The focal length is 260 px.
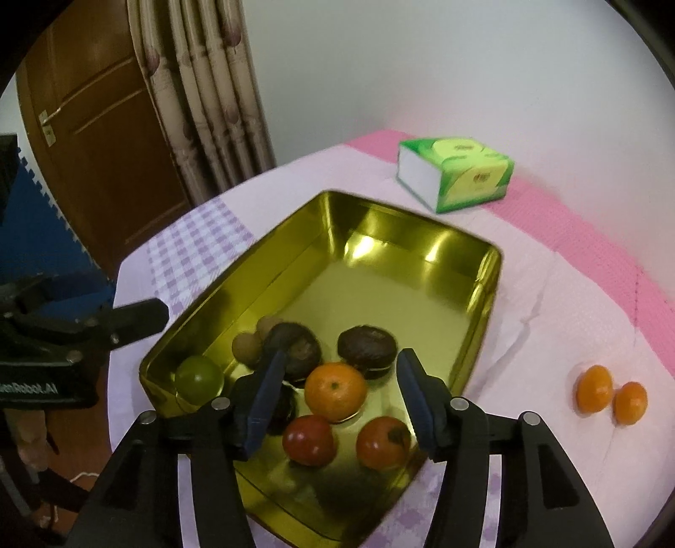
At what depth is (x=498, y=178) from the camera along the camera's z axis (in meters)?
0.267

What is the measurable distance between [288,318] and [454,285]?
144 mm

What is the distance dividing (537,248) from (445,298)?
6.06 inches

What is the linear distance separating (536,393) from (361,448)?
138 millimetres

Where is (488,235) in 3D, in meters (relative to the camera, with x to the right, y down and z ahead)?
(0.168, -0.056, 0.254)

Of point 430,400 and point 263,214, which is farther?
point 263,214

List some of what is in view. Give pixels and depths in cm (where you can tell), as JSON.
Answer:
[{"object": "red tomato", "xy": [309, 440], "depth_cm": 12.4}, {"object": "gold metal tray", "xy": [484, 295]}, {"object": "round green fruit", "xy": [199, 377], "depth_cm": 14.6}]

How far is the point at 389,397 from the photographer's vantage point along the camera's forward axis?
0.159 metres

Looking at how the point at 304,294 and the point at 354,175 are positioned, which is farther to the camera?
the point at 354,175

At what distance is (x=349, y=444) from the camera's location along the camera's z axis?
0.141 m

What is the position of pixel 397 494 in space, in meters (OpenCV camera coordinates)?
(0.026, 0.094, 0.087)

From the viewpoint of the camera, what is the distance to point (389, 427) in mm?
125

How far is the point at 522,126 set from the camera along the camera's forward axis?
0.898 ft

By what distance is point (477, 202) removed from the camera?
28.8 centimetres

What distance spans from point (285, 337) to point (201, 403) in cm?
7.7

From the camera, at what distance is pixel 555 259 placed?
221 mm

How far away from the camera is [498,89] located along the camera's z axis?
10.36 inches

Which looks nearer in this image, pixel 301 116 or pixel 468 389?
pixel 468 389
